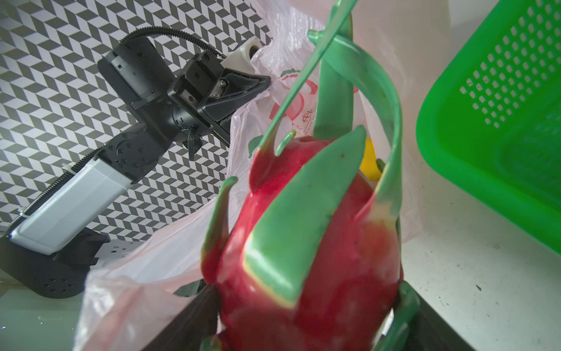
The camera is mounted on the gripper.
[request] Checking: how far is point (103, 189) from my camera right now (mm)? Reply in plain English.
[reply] Its depth is about 270 mm.
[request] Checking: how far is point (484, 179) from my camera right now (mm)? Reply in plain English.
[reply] Its depth is about 136 mm.
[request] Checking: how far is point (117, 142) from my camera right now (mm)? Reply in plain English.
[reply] Its depth is about 258 mm.
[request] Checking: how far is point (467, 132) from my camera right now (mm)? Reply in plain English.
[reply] Its depth is about 188 mm.
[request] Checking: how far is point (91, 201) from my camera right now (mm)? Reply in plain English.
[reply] Its depth is about 273 mm.
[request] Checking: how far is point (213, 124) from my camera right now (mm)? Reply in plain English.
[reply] Its depth is about 241 mm.
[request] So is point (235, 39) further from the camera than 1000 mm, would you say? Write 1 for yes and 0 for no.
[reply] 0
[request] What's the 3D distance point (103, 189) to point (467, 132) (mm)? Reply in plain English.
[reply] Straight line: 443 mm.
